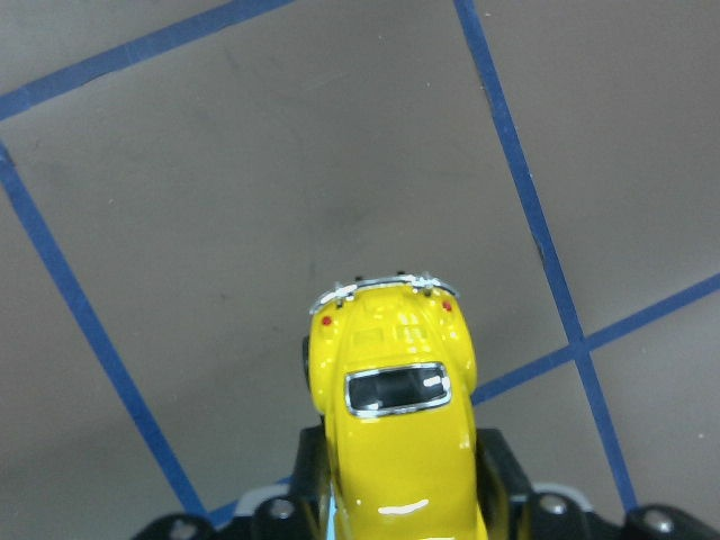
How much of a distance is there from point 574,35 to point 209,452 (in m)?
0.296

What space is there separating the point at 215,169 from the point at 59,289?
0.322 ft

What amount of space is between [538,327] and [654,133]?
4.95 inches

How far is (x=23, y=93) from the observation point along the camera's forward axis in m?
0.241

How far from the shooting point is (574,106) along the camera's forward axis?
0.279 meters

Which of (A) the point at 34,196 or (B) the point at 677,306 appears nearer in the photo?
(A) the point at 34,196

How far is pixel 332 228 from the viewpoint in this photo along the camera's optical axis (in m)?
0.272

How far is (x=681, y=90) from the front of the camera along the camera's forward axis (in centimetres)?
28.6

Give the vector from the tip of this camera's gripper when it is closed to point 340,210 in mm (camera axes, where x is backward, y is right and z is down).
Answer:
(-111, -25, -89)

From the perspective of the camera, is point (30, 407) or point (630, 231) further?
point (630, 231)

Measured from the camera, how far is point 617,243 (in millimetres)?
297

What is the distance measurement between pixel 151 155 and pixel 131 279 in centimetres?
6.3

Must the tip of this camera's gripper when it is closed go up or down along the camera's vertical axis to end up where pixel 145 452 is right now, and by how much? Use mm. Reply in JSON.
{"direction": "down", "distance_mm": 40}

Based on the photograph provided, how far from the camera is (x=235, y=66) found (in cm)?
25.2

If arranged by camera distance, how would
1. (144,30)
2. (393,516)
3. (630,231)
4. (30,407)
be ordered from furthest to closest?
1. (630,231)
2. (30,407)
3. (144,30)
4. (393,516)

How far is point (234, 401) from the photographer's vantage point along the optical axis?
0.280 m

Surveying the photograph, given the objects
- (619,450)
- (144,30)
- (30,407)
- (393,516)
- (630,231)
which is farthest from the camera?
(619,450)

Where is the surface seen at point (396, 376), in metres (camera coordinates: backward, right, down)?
(-0.127, 0.007, 0.027)

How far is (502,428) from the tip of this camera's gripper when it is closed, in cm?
16.6

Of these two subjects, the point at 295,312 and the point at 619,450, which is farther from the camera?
the point at 619,450

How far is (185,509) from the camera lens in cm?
28.7

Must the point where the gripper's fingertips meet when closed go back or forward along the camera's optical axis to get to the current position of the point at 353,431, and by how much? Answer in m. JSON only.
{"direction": "back", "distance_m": 0.033}

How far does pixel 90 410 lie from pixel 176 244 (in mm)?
99

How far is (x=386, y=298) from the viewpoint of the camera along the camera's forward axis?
0.141 m

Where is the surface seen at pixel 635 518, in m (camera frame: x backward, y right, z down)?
(-0.105, 0.054, 0.051)

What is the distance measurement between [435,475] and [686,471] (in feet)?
0.946

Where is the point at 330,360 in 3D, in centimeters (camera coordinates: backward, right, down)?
(-13.6, -1.0, 2.5)
